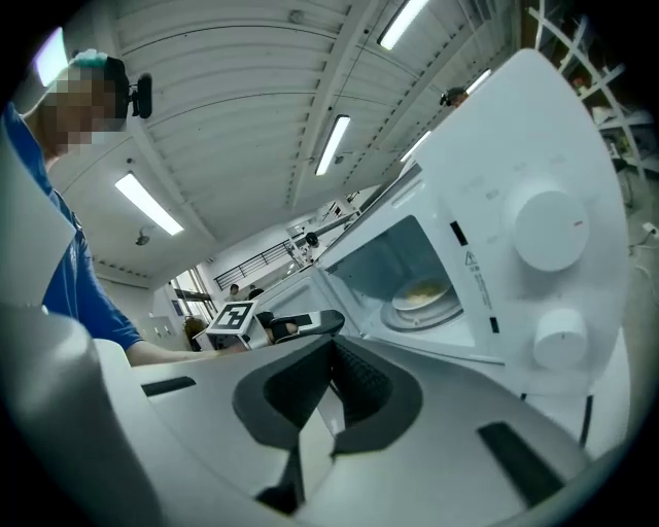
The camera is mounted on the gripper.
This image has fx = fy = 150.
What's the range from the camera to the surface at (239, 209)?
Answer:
8.5 feet
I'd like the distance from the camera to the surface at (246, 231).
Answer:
10.2 feet
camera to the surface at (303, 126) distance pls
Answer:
5.6 feet
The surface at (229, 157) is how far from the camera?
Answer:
5.1 feet
